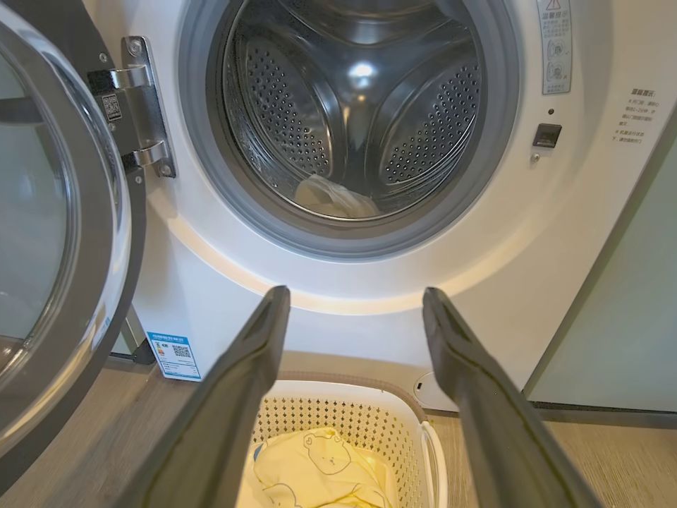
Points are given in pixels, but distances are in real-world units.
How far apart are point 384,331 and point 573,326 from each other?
0.810 ft

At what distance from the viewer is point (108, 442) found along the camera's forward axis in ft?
1.831

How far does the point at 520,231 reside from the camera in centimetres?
37.9

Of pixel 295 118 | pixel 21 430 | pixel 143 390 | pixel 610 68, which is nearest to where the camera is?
pixel 21 430

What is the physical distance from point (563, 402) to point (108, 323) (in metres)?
0.616

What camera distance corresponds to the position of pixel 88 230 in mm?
270

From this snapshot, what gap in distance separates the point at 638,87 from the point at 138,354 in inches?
28.75

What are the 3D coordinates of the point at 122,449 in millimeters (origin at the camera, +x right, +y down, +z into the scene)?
(-336, 305, 552)

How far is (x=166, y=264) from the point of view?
45.9 cm

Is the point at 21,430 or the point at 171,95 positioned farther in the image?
the point at 171,95

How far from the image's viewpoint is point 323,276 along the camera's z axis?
1.515ft

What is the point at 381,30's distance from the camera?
13.10 inches

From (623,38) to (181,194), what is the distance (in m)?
0.460

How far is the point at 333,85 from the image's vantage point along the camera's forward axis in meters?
0.372

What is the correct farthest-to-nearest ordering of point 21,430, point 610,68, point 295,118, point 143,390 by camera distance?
point 143,390 > point 295,118 > point 610,68 > point 21,430

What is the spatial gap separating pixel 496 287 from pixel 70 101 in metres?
0.430

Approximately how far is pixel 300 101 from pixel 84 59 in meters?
0.197

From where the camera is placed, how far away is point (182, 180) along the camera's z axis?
0.409 m

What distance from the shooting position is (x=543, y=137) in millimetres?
327

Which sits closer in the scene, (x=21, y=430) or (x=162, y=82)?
(x=21, y=430)

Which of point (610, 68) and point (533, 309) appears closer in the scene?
point (610, 68)

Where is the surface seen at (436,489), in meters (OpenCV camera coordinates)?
(0.105, 0.253, 0.369)

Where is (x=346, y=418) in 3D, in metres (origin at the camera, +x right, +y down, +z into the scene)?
(0.012, 0.239, 0.510)
